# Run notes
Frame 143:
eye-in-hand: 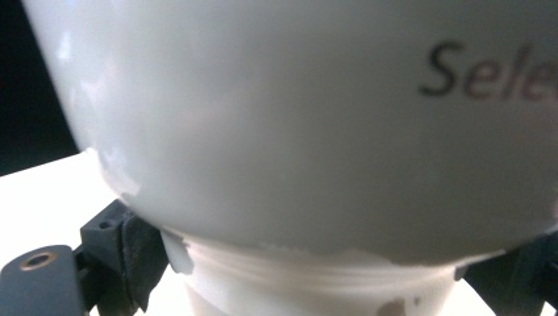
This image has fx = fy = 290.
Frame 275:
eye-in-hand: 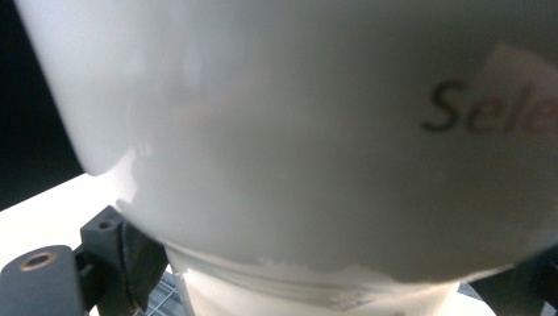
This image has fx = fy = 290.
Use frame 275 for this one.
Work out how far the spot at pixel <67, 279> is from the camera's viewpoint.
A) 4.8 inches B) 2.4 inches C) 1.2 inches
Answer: B
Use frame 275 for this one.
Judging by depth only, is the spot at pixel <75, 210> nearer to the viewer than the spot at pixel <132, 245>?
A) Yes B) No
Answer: B
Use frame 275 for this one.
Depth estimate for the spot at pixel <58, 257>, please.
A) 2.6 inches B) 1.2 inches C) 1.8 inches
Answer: A
